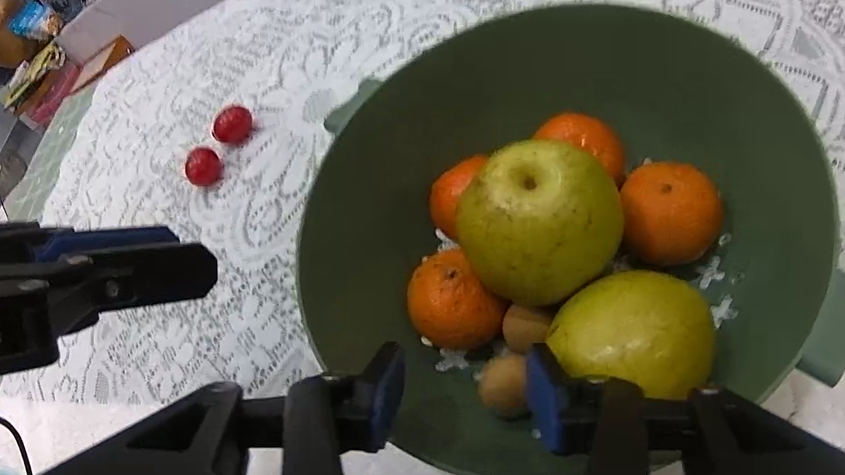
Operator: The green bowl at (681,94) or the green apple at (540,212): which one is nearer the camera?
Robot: the green apple
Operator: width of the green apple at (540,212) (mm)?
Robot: 60 millimeters
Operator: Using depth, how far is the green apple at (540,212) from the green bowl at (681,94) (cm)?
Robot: 9.9 centimeters
